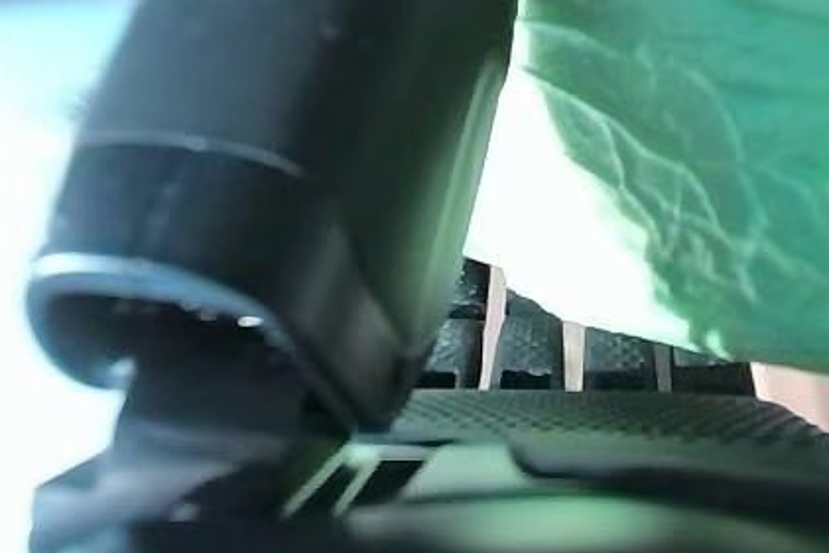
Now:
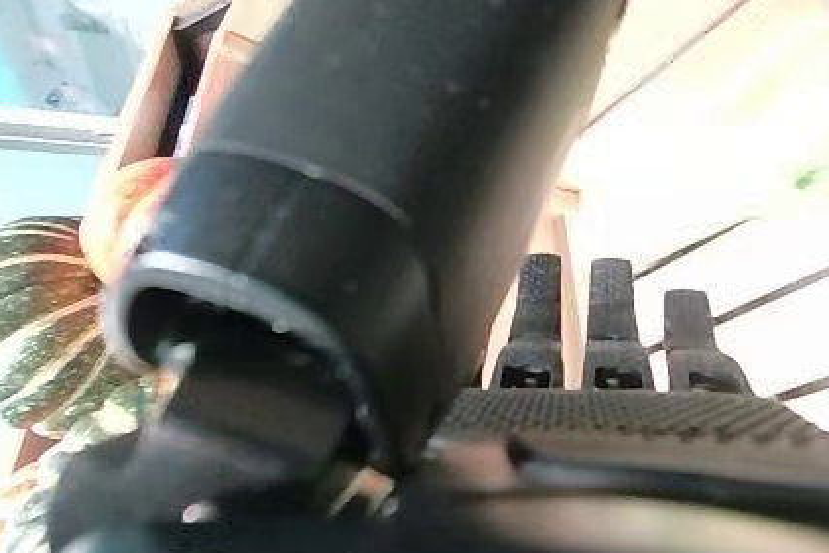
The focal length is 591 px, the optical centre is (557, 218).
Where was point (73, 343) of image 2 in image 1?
hidden
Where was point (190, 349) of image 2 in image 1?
on the gripper
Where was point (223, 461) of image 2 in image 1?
on the gripper
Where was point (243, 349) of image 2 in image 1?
on the gripper
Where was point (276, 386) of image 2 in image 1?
on the gripper
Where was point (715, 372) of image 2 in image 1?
on the gripper
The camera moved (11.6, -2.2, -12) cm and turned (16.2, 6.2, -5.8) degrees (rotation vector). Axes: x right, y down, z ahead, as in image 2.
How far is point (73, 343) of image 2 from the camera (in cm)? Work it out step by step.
Match in image 1: hidden, so can't triangulate
Depth by eye ≈ 43.1 cm
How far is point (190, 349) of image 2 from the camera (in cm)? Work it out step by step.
Match in image 1: it moves with the camera, so can't triangulate
Depth by eye ≈ 5.1 cm
